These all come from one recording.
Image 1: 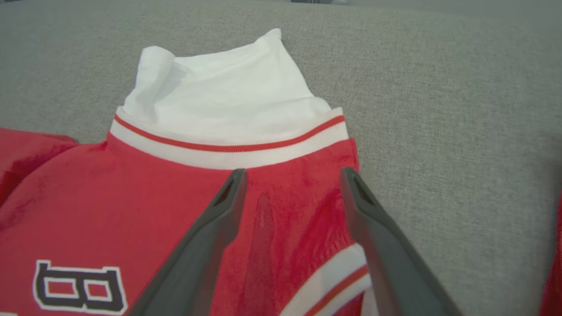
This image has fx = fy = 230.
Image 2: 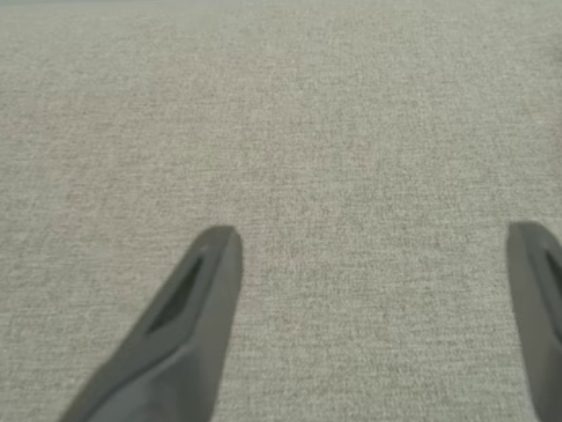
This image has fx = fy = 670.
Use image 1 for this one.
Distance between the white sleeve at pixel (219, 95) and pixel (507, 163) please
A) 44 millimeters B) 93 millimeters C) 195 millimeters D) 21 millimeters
C) 195 millimeters
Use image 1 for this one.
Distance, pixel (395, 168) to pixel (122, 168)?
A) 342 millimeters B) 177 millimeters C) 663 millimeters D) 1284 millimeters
B) 177 millimeters
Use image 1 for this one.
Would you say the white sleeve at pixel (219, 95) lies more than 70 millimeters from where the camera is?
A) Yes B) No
A) Yes
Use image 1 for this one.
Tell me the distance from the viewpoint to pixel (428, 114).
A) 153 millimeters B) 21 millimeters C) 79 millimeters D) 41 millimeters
A) 153 millimeters
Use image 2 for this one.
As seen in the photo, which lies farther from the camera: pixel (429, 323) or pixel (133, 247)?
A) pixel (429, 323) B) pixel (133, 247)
B) pixel (133, 247)
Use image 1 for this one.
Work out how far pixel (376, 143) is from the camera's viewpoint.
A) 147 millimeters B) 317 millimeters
A) 147 millimeters
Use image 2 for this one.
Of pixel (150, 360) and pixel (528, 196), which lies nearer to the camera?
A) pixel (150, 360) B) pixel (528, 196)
A) pixel (150, 360)
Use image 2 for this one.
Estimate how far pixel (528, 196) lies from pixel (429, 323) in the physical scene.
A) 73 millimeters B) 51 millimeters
A) 73 millimeters
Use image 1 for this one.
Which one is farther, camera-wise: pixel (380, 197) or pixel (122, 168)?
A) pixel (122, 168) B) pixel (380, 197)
A) pixel (122, 168)
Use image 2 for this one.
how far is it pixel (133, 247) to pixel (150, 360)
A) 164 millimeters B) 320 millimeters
A) 164 millimeters
